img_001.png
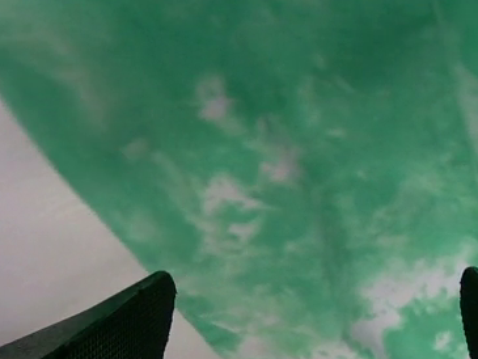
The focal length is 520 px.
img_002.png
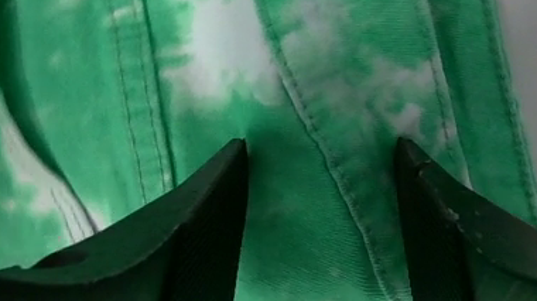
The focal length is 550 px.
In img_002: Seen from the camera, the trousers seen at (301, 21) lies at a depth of 5in.
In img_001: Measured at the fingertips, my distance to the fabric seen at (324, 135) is 2in.
